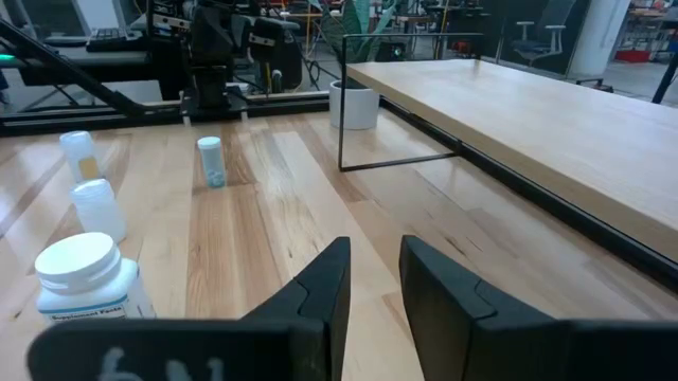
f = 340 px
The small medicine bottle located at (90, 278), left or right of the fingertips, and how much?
6.1 inches left, roughly.
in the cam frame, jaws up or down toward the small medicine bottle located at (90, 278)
Nudge it down.
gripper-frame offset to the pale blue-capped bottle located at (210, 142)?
Move the gripper 6.8 inches left, 1.2 inches down and 12.3 inches forward.
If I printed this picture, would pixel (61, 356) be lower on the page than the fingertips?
Yes.
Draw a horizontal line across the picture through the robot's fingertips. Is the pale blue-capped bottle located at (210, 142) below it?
No.
